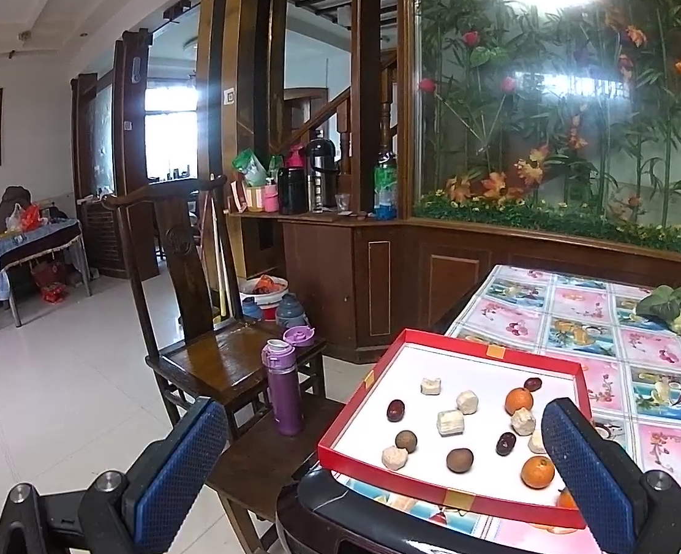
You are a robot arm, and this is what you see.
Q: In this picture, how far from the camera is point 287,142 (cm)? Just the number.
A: 224.1
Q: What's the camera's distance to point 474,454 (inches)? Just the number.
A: 12.9
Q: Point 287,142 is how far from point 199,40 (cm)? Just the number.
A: 97.9
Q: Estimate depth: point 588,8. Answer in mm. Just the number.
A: 1045
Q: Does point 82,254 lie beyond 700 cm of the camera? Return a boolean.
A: false
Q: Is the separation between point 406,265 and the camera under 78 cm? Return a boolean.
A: false
